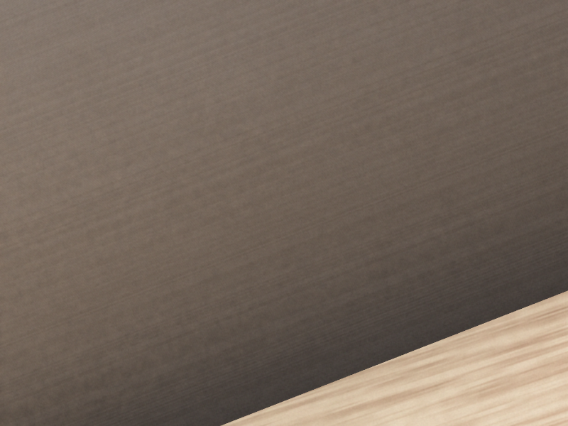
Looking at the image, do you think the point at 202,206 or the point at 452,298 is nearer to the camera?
the point at 202,206

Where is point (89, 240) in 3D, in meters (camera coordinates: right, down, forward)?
(-0.063, 0.009, 0.555)

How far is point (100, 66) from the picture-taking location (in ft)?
1.71

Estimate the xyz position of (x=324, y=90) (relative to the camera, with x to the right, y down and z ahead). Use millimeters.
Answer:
(13, -39, 545)

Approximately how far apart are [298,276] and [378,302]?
1.31 inches

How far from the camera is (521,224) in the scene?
59.7 centimetres

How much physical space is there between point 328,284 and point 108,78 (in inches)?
4.59

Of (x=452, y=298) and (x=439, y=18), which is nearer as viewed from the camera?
(x=439, y=18)

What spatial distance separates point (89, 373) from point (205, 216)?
0.235 ft

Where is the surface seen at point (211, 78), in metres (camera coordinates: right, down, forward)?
(-0.022, -0.042, 0.533)

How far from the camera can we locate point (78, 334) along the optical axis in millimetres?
575

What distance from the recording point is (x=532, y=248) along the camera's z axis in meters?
0.60

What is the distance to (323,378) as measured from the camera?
0.61m

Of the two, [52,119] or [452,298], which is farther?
[452,298]

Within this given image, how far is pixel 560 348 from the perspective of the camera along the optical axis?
0.60m

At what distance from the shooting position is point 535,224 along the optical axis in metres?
0.60

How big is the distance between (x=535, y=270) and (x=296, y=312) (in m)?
0.09

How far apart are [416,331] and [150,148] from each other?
131 millimetres

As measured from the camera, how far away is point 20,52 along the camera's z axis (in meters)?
0.51

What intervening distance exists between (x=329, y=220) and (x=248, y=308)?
0.140 feet

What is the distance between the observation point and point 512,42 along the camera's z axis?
0.55 metres
